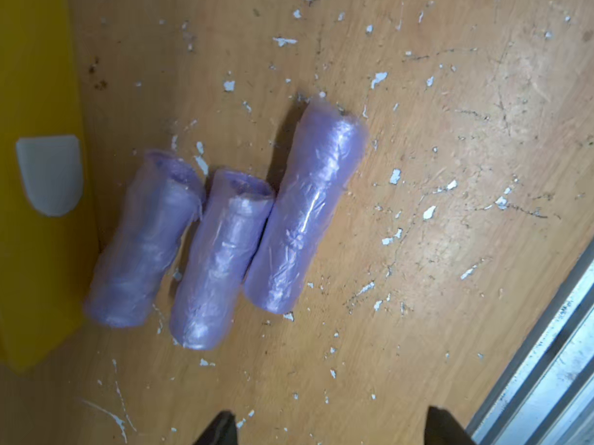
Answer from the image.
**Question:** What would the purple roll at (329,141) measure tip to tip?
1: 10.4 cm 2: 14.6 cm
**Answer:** 1

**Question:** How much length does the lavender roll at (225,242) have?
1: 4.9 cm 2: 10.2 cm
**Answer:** 2

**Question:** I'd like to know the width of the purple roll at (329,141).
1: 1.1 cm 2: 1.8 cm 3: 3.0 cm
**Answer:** 3

